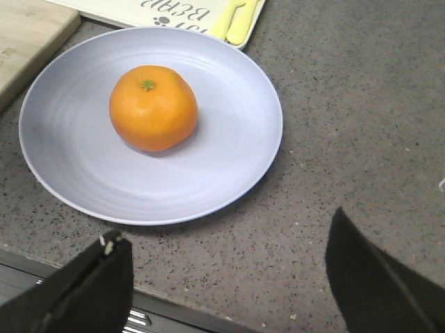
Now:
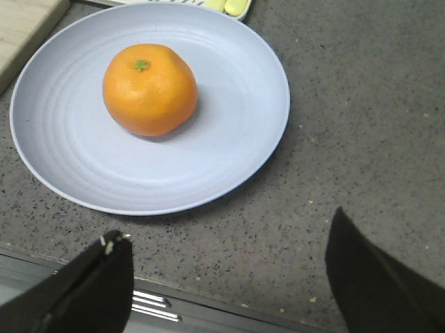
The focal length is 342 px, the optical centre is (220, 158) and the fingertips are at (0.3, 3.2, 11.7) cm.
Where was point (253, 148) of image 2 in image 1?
[246, 169]
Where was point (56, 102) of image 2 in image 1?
[63, 113]
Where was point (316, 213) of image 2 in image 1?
[301, 234]
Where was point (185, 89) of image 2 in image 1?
[187, 110]
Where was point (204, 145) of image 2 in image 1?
[201, 163]
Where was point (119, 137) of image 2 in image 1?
[121, 150]
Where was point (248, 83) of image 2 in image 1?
[245, 108]
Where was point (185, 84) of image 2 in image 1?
[188, 105]
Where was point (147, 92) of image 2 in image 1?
[152, 110]
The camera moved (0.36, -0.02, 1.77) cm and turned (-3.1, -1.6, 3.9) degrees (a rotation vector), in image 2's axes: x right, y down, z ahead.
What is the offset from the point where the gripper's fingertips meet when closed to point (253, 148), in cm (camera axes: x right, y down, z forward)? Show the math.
In image 1: (246, 169)
Lens distortion: small
Corrected for the turn = (246, 169) rotated by (3.1, 1.6, -3.9) degrees = (256, 148)
Parallax in x = 256 − 253 = 3 px, too small to triangulate
Estimated depth ≈ 28.0 cm
Right of the camera = (x − centre x) × depth / focal length = (253 − 220) × 28.0 / 342 = 2.7 cm
Down from the camera = (y − centre y) × depth / focal length = (148 − 158) × 28.0 / 342 = -0.8 cm
Offset = (right, down, depth) − fingertips = (2.7, -0.8, 28.0) − (0.3, 3.2, 11.7) = (2.4, -4.0, 16.3) cm
If I closed now, would that point be between the fingertips? no
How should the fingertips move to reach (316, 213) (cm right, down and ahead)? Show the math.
In image 1: (301, 234)
Lens distortion: small
Corrected for the turn = (301, 234) rotated by (3.1, 1.6, -3.9) degrees = (315, 209)
Parallax in y = 209 − 213 = -4 px, too small to triangulate
Estimated depth ≈ 26.7 cm
Right of the camera = (x − centre x) × depth / focal length = (316 − 220) × 26.7 / 342 = 7.5 cm
Down from the camera = (y − centre y) × depth / focal length = (213 − 158) × 26.7 / 342 = 4.3 cm
Offset = (right, down, depth) − fingertips = (7.5, 4.3, 26.7) − (0.3, 3.2, 11.7) = (7.2, 1.1, 15.0) cm
If I closed now, would that point be between the fingertips? no
